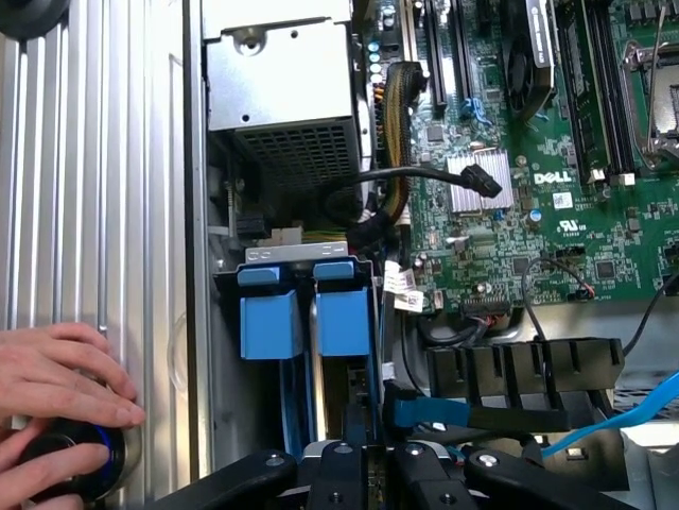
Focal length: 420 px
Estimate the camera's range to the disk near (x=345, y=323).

175 mm

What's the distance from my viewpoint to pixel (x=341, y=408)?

177 mm

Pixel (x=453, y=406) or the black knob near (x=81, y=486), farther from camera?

The black knob near (x=81, y=486)

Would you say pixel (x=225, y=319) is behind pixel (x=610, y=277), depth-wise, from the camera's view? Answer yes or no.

No

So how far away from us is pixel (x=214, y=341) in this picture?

179 mm

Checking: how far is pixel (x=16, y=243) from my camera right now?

373 mm

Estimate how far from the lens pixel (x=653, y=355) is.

304 mm

